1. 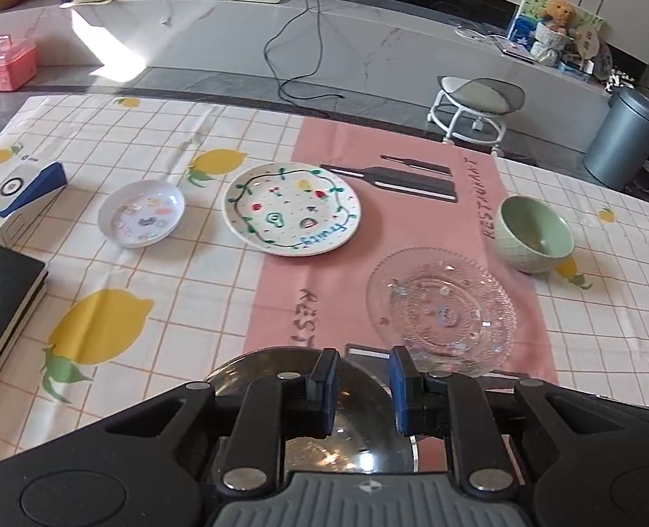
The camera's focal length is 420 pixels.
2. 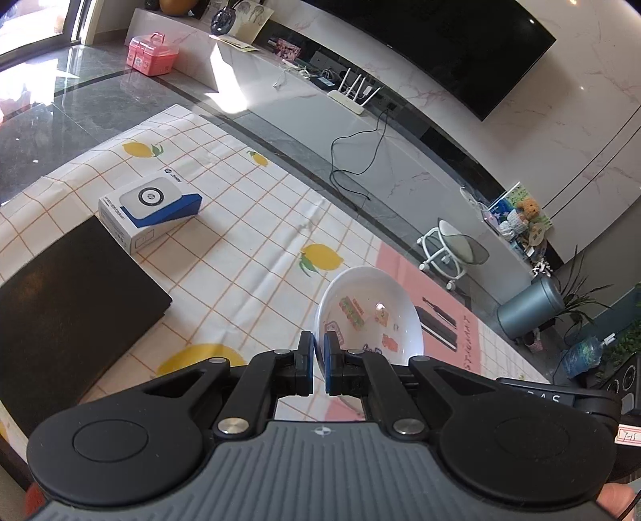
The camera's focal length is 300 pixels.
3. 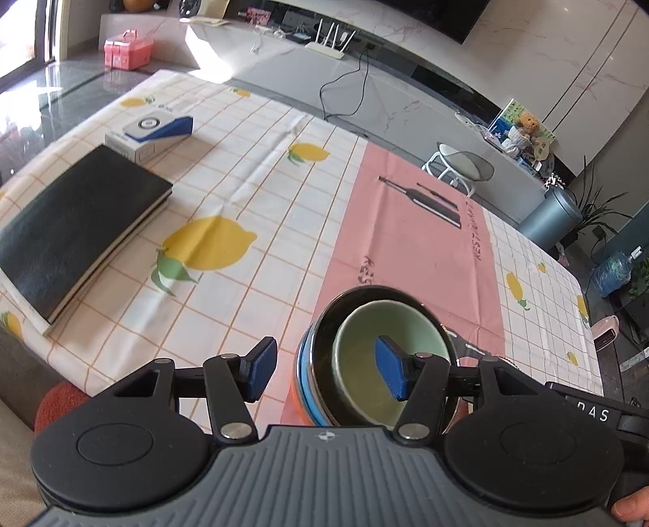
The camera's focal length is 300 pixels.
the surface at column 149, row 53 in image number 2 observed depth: 110 centimeters
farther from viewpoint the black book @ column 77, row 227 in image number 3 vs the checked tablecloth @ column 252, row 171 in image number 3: The checked tablecloth
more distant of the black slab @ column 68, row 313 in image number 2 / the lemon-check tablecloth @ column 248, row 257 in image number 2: The lemon-check tablecloth
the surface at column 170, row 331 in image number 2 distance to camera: 27 centimeters
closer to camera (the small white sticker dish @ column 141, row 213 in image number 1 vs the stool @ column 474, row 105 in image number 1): The small white sticker dish
